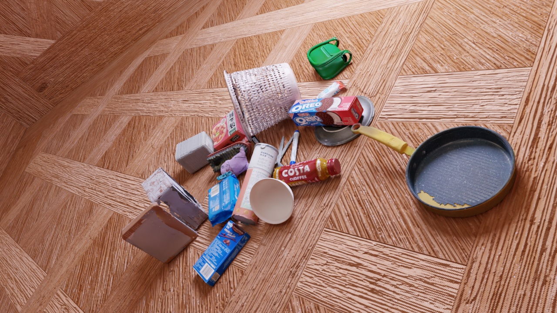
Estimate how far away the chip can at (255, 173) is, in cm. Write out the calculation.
Edge pixels: (268, 144), (243, 223)
Real size parallel to the image plane ≈ 22.3 cm
Size in the image = √((268 - 243)² + (223 - 144)²) = 83 px
Focal length ≈ 400 px
Depth = focal length · real size / size in the image = 400 · 22.3 / 83 = 107.5 cm
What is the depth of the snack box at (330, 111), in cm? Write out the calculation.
Edge pixels: (288, 113), (363, 109)
Real size parallel to the image plane ≈ 20.2 cm
Size in the image = √((363 - 288)² + (113 - 109)²) = 75 px
Depth = focal length · real size / size in the image = 400 · 20.2 / 75 = 107.7 cm
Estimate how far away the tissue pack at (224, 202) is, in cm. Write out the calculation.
Edge pixels: (230, 171), (212, 225)
Real size parallel to the image plane ≈ 16.1 cm
Size in the image = √((230 - 212)² + (225 - 171)²) = 57 px
Depth = focal length · real size / size in the image = 400 · 16.1 / 57 = 113.0 cm
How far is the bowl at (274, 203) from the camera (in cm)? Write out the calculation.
Edge pixels: (271, 177), (271, 224)
Real size parallel to the image plane ≈ 11.7 cm
Size in the image = 224 - 177 = 47 px
Depth = focal length · real size / size in the image = 400 · 11.7 / 47 = 99.6 cm
